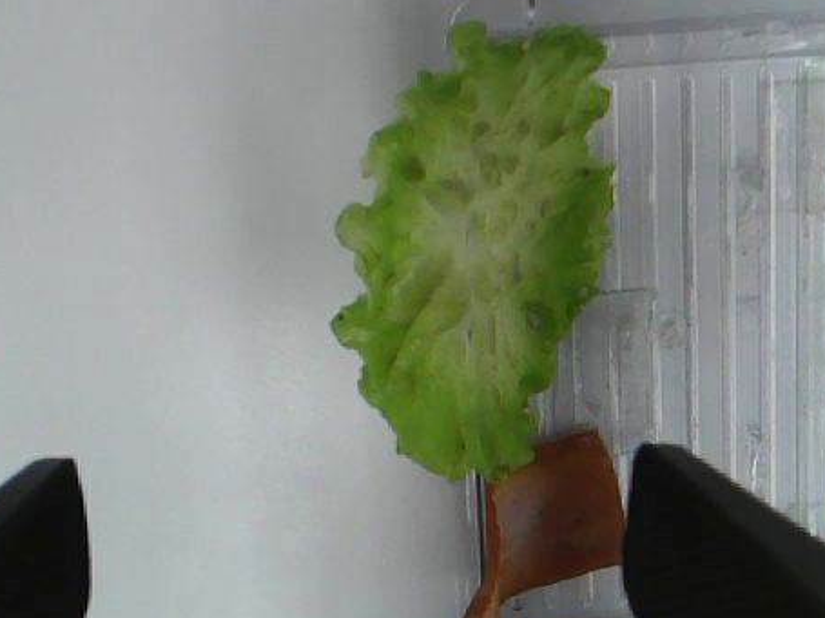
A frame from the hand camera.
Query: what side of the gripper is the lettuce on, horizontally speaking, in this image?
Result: right
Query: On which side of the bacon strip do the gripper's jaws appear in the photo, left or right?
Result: left
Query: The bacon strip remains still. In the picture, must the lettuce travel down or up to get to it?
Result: down
